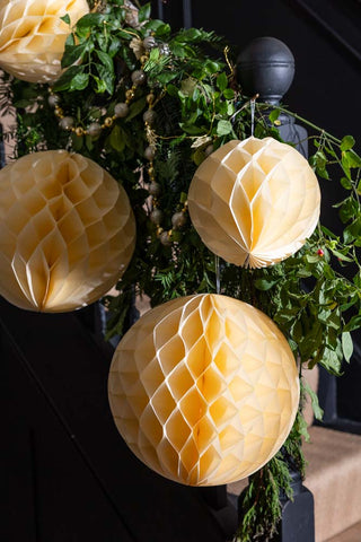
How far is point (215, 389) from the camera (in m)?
1.61
